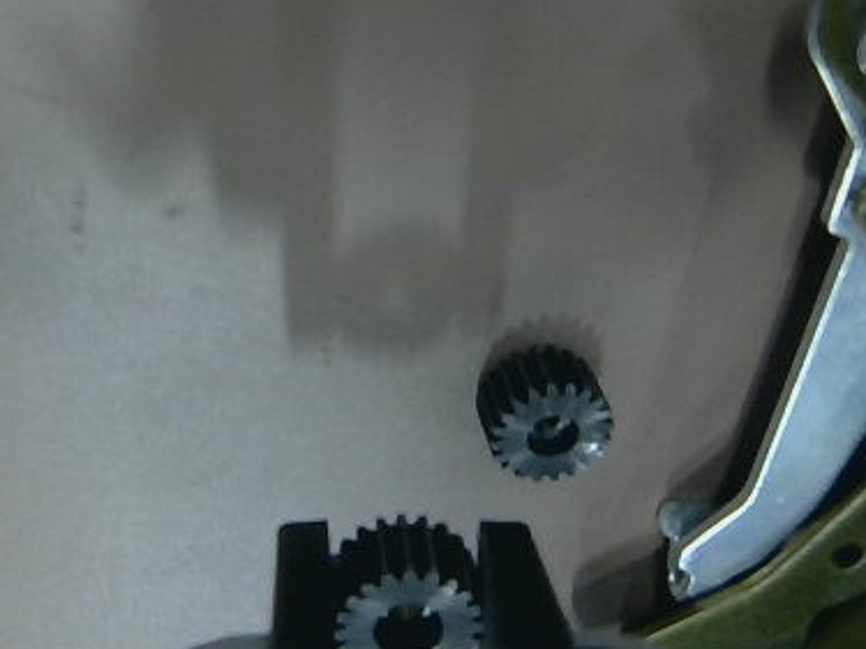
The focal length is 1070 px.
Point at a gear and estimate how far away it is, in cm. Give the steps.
Location: (541, 407)
Edge pixels: (524, 350), (565, 475)
Span in the image = sqrt((565 - 524)^2 + (475 - 350)^2) = 132 px
Physical span: about 2.3 cm
Distance = focal length * physical span / span in the image = 1070 * 2.3 / 132 = 18.6 cm
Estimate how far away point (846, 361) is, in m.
0.177
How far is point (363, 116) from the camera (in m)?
0.163
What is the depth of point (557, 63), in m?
0.162
